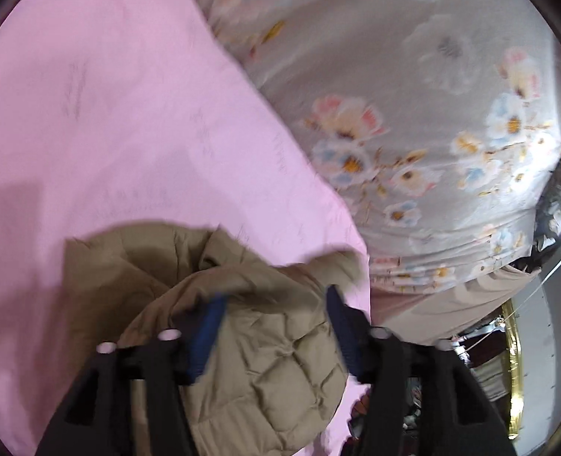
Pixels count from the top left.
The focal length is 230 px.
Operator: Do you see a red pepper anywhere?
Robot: No.
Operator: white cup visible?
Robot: No.
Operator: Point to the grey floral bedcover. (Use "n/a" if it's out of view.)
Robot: 404,99
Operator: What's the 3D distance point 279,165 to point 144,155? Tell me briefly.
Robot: The distance from point 279,165 to point 144,155 is 346 millimeters.
